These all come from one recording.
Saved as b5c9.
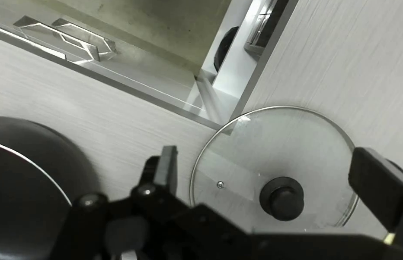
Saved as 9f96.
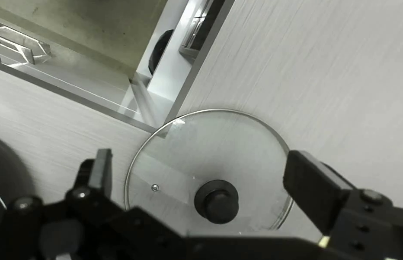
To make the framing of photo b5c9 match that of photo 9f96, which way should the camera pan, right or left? Right
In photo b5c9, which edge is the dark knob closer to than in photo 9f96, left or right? Right
